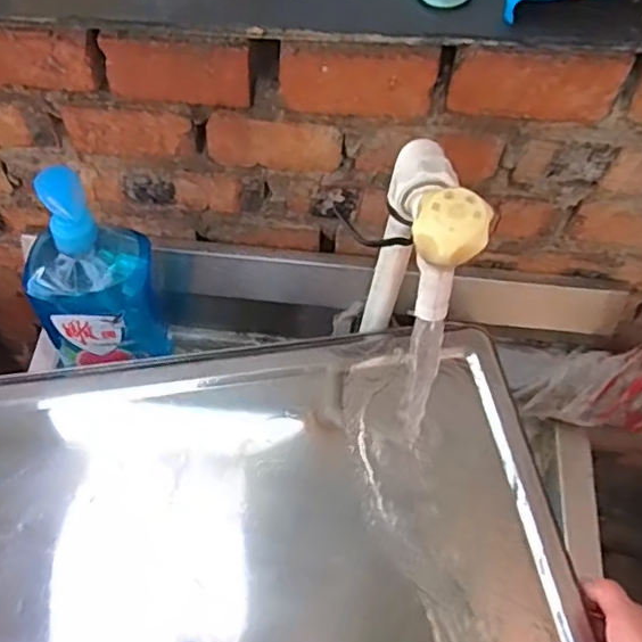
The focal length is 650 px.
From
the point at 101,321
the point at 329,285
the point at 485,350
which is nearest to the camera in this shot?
the point at 101,321

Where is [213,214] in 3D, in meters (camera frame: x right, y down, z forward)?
(-0.107, -0.102, 0.629)

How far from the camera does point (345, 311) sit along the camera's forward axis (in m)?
0.670

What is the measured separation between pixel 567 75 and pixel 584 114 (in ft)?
0.123

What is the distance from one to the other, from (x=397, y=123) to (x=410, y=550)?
0.332 m

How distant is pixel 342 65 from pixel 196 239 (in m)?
0.247

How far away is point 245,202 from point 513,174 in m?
0.233

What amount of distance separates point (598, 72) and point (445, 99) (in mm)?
100

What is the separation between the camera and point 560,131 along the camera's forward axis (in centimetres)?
52.6

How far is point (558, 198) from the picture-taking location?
583 mm

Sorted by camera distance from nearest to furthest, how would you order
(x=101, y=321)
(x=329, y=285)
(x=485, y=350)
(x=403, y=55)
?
(x=403, y=55) < (x=101, y=321) < (x=485, y=350) < (x=329, y=285)

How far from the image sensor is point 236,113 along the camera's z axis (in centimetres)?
52.7

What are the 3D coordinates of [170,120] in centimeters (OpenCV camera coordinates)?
(-12.6, -16.4, 53.3)

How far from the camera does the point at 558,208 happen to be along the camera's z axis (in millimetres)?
594

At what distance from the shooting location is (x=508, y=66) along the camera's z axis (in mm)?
485

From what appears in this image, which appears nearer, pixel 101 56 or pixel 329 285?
pixel 101 56

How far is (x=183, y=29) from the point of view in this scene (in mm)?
478

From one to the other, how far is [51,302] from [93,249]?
0.066 m

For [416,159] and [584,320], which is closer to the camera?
[416,159]

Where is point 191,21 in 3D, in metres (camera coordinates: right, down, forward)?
(-0.096, -0.216, 0.478)

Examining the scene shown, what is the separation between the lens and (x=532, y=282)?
2.197 feet

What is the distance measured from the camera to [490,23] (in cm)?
47.9

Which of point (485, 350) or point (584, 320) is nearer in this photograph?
point (485, 350)
